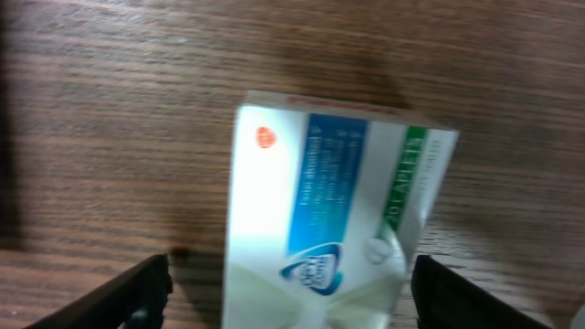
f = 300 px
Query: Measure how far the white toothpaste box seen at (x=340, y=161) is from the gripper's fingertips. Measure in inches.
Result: The gap is 1.8 in.
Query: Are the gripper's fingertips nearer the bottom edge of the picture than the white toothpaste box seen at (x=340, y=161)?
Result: Yes.
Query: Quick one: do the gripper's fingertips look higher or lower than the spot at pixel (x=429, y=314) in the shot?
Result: The gripper's fingertips are higher in the shot.
